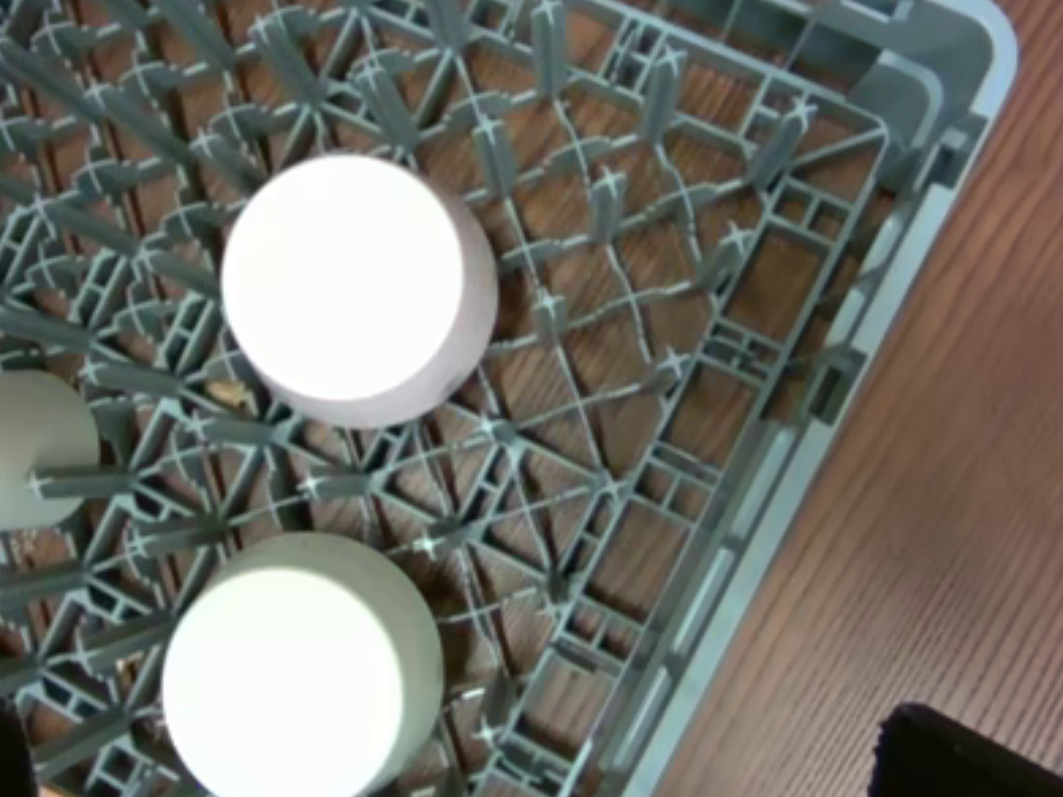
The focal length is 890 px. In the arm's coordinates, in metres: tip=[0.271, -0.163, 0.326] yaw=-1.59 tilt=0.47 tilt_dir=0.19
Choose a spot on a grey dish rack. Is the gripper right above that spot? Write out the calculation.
Grey dish rack: pixel (865, 349)
Going straight down, the gripper lands at: (521, 519)
Error right in the picture ≈ 0.126 m
Error up in the picture ≈ 0.069 m
Picture right, in the arm's axes = (cos(yaw), sin(yaw)) = (cos(-1.59), sin(-1.59)) = (-0.019, -1.000)
Picture up, in the arm's axes = (-sin(yaw), cos(yaw)) = (1.000, -0.019)
Move = error right * picture right + error up * picture up = 0.126 * (-0.019, -1.000) + 0.069 * (1.000, -0.019) = (0.067, -0.127) m
Goal = tip + move = (0.271, -0.163) + (0.067, -0.127) = (0.338, -0.290) m
Distance to move = sqrt(0.067^2 + (-0.127)^2) = 0.144 m
Lined up (within 0.02 m)? 0.144 >= 0.02, so no
